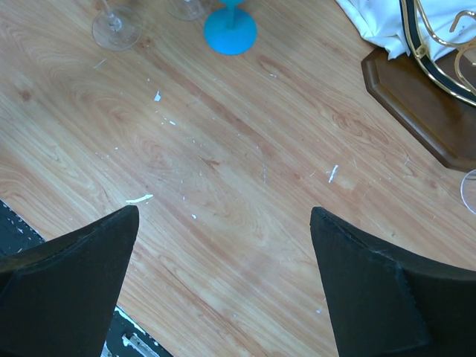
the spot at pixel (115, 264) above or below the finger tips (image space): below
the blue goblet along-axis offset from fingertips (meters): 0.332
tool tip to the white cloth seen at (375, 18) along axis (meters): 0.342
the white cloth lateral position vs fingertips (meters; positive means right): 0.200
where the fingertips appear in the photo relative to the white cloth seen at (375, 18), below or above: below
